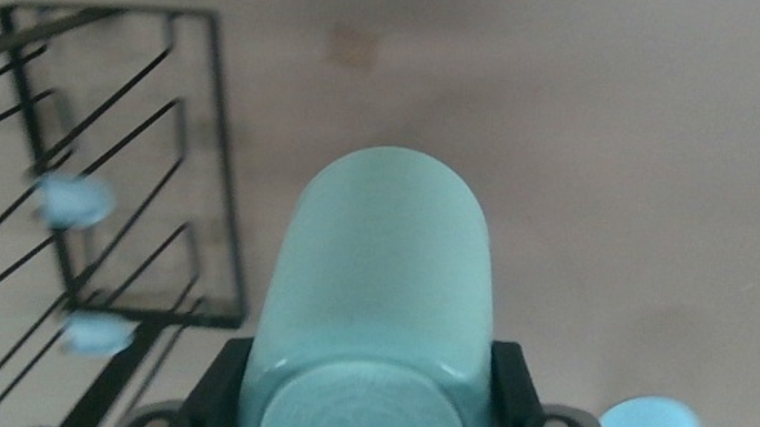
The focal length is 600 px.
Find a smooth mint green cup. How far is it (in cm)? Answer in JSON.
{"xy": [367, 403], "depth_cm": 12.8}
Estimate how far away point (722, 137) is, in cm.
35.6
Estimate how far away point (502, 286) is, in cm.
41.0
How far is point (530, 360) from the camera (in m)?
0.434
